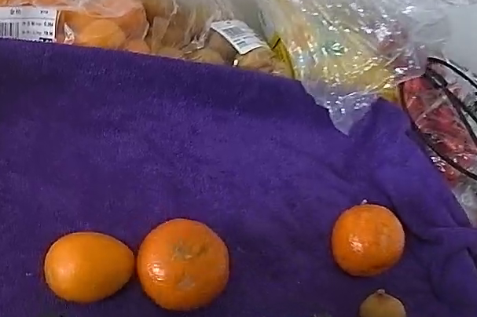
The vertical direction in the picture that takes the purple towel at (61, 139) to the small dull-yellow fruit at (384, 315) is down.
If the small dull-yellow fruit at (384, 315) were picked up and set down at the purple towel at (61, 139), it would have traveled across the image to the left.
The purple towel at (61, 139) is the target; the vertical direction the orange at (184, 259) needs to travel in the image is up.
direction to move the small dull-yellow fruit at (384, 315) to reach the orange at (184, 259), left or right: left
